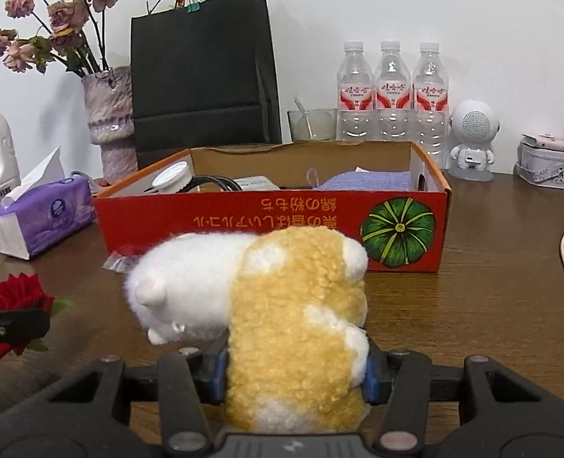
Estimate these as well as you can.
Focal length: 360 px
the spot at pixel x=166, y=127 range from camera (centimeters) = 59.8
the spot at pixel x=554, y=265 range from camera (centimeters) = 26.5
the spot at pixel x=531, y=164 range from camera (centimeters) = 49.0
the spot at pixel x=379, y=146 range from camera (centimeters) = 45.7
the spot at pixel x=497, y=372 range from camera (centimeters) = 7.4
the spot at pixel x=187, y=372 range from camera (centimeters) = 8.2
